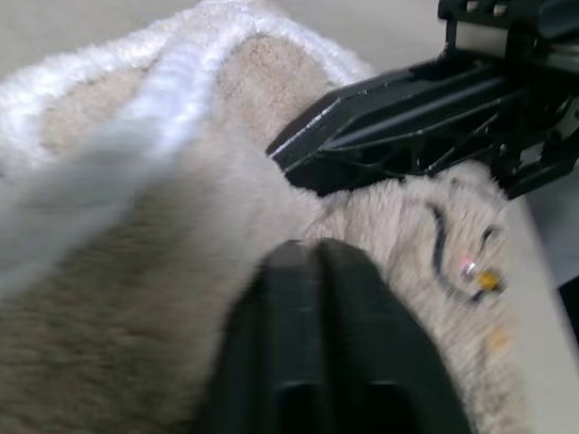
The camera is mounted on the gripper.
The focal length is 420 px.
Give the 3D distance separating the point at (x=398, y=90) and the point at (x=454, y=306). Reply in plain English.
Around 60 millimeters.

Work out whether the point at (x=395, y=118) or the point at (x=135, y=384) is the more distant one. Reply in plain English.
The point at (x=395, y=118).

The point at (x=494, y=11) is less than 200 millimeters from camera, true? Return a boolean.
True

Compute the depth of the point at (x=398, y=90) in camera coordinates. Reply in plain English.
I'd estimate 117 millimeters.

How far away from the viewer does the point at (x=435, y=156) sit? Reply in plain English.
Approximately 117 millimeters.

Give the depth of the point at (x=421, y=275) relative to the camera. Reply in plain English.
The depth is 119 millimeters.

